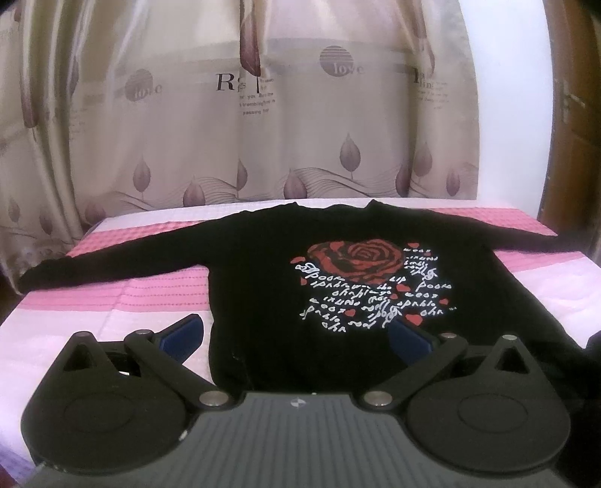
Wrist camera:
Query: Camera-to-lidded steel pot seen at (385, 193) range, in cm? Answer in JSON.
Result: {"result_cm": null}
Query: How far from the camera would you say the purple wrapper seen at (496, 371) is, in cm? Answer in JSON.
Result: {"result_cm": null}
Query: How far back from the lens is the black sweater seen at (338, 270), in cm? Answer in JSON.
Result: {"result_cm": 37.1}
